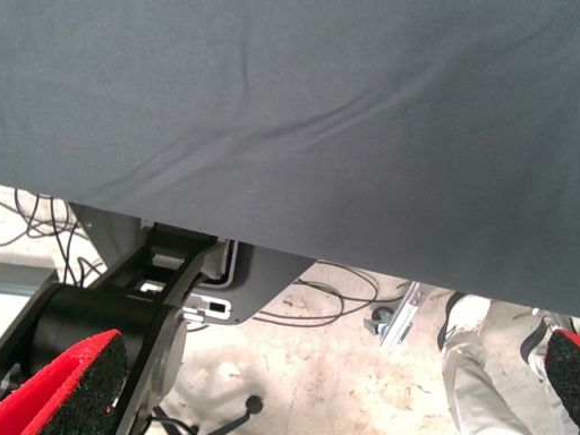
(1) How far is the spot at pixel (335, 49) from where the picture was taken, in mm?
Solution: 186 mm
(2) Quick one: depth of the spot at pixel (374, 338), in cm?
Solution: 141.3 cm
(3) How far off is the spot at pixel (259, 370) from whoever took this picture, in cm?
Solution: 154.1 cm
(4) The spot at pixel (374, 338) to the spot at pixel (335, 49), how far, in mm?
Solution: 1338 mm
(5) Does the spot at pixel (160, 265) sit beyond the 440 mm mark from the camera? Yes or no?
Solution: yes
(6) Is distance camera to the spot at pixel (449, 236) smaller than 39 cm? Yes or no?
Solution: yes
